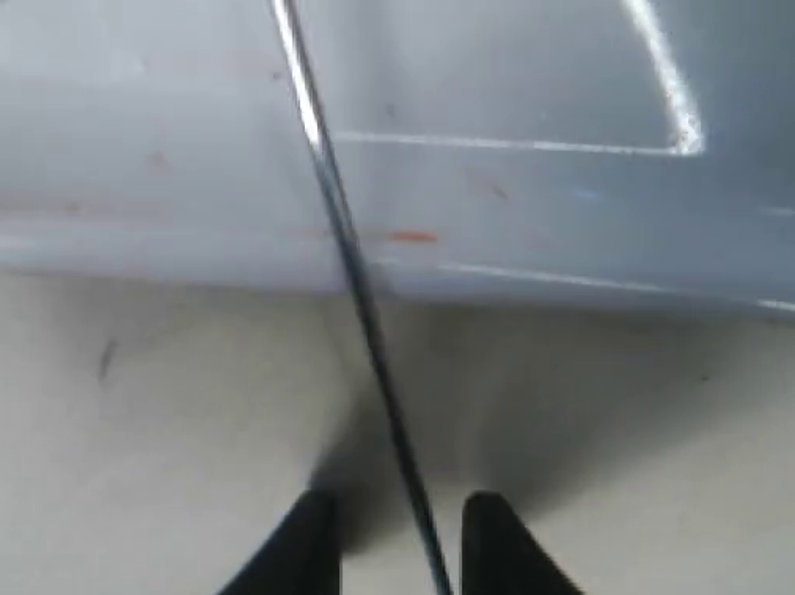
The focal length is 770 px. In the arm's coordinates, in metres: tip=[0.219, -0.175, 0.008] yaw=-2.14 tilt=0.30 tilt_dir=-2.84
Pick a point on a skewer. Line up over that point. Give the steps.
Skewer: at (370, 330)
Spot straight below the gripper: (394, 510)
Offset right in the image ≈ -0.004 m
Offset up in the image ≈ 0.033 m
Image right, in the arm's axes = (cos(yaw), sin(yaw)) = (cos(-2.14), sin(-2.14)) = (-0.539, -0.842)
Image up, in the arm's axes = (-sin(yaw), cos(yaw)) = (0.842, -0.539)
Move = offset right × image right + offset up × image up = -0.004 × (-0.539, -0.842) + 0.033 × (0.842, -0.539) = (0.030, -0.014) m
Goal = tip + move = (0.219, -0.175) + (0.030, -0.014) = (0.249, -0.189) m
Distance to move = √(0.030² + (-0.014)²) = 0.033 m
Lined up before moving (within 0.02 m)? 0.033 ≥ 0.02, so no
